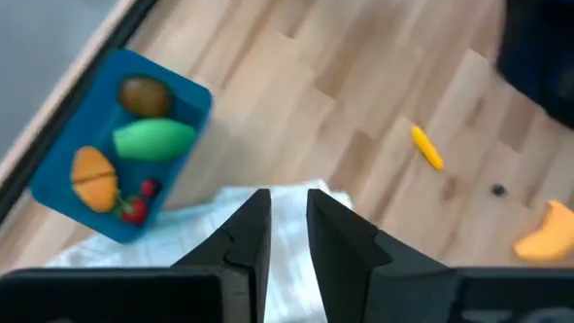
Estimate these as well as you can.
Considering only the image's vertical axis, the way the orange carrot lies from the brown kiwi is down.
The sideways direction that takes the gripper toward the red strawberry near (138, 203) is left.
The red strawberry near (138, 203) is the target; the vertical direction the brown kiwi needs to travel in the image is down.
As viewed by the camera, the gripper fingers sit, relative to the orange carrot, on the right.
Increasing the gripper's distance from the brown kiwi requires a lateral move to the right.
